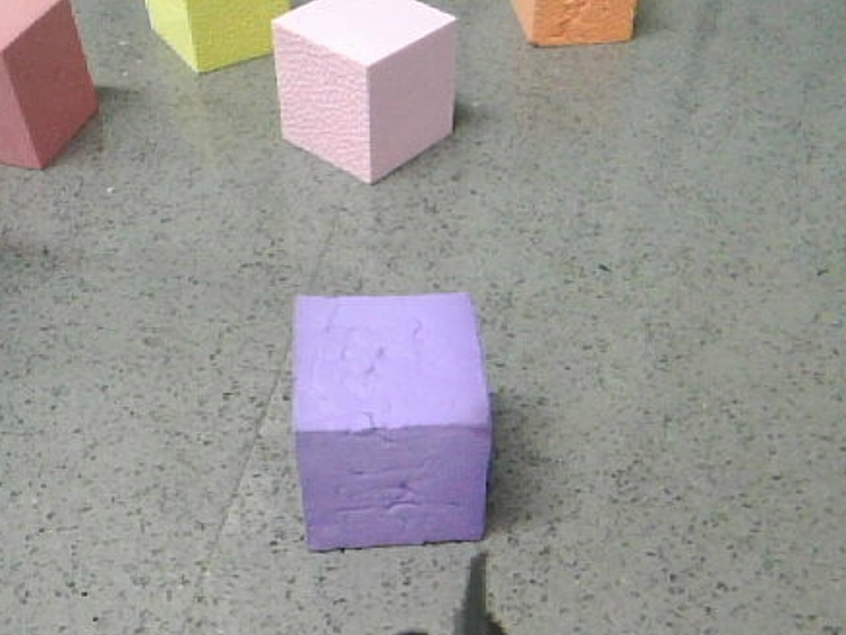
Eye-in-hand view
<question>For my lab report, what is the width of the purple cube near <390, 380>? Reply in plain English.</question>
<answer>The purple cube near <390, 380> is approximately 0.057 m in width.</answer>
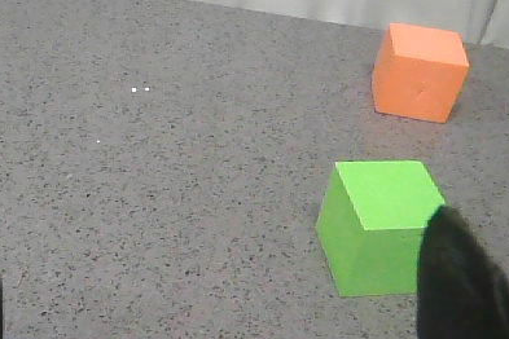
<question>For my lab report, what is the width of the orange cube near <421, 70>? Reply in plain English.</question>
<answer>The orange cube near <421, 70> is approximately 0.078 m in width.</answer>
